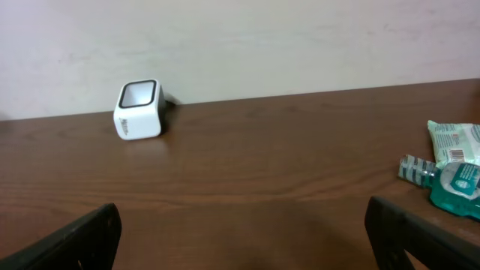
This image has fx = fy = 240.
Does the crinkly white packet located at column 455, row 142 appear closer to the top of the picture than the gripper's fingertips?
yes
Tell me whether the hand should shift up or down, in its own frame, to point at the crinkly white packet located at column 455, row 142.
down
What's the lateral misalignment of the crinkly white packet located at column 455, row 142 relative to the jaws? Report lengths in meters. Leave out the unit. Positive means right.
+0.307
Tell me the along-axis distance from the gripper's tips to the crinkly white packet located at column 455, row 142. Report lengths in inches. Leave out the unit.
9.3
